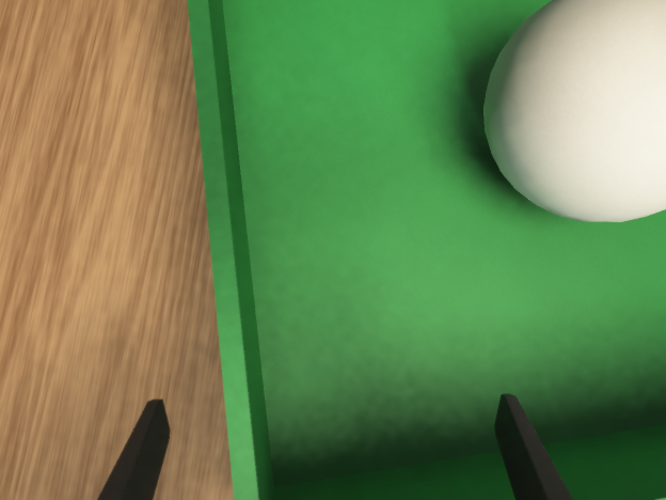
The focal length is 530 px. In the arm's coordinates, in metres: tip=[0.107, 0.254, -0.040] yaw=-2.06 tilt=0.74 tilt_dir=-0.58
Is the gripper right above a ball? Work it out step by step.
Ball: at (618, 100)
Going straight down, the gripper lands at: (318, 392)
Offset right in the image: about 0.066 m
Offset up in the image: about 0.068 m
Image right, in the arm's axes = (cos(yaw), sin(yaw)) = (cos(-2.06), sin(-2.06)) = (-0.470, -0.883)
Image up, in the arm's axes = (-sin(yaw), cos(yaw)) = (0.883, -0.470)
Move = offset right * image right + offset up * image up = 0.066 * (-0.470, -0.883) + 0.068 * (0.883, -0.470) = (0.029, -0.090) m
Goal = tip + move = (0.107, 0.254) + (0.029, -0.090) = (0.136, 0.164) m
Length of the move = sqrt(0.029^2 + (-0.090)^2) = 0.095 m
Lined up (within 0.02 m)? 0.095 >= 0.02, so no
